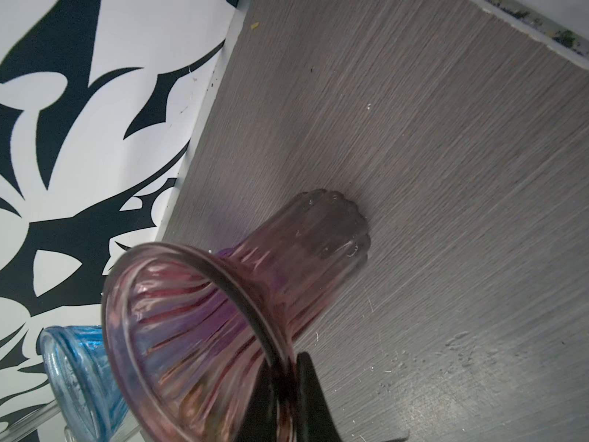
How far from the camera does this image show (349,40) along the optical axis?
24.8cm

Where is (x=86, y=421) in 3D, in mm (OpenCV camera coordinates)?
(-158, 143, 181)

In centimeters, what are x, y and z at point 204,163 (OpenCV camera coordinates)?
(-14.0, -8.2, 38.0)

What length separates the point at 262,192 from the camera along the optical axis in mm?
336

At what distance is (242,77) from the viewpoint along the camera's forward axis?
0.318 meters

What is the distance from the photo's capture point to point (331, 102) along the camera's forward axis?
268 mm

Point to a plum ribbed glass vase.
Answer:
(293, 260)

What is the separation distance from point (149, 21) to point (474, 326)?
44.6 centimetres

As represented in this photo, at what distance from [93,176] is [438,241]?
0.441m

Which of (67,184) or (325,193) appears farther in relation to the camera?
(67,184)

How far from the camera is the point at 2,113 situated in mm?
236

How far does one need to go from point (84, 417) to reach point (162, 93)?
0.340 meters

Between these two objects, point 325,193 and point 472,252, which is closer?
point 472,252

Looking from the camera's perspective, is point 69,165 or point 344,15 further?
point 69,165

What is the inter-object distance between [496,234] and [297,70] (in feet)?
0.808

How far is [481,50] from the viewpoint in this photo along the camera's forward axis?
0.659ft

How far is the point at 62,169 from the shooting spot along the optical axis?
0.309 m

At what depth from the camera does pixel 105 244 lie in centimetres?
44.2
